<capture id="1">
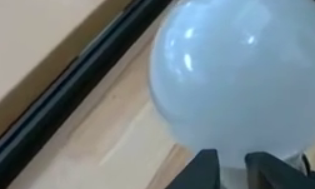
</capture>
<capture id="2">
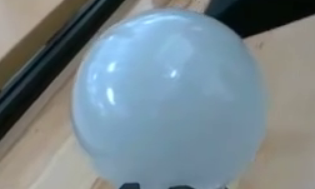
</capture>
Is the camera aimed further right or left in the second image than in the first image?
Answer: right
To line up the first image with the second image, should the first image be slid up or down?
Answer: down
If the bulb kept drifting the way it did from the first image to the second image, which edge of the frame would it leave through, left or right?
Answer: left
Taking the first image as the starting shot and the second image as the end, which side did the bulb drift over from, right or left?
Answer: right
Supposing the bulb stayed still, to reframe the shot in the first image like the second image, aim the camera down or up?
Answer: up
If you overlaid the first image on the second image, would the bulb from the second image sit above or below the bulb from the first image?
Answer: below
